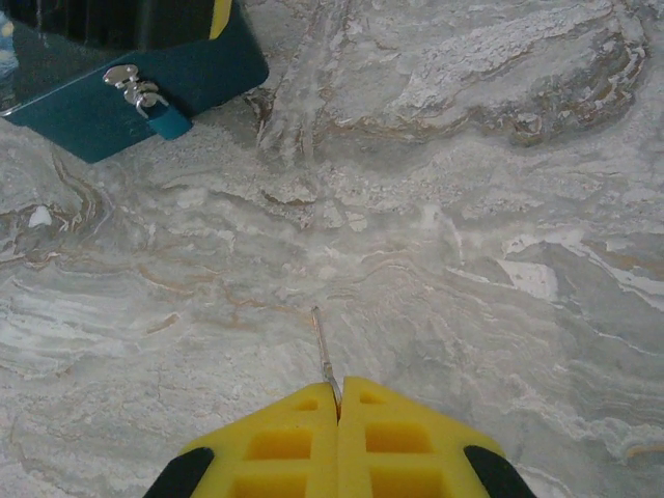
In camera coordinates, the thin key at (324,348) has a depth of 24.7 centimetres.
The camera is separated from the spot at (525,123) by 26.0 centimetres.
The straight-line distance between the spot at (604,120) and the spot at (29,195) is 42.8 centimetres.
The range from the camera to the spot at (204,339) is 26.6 centimetres.
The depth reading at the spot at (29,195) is 33.0 centimetres.
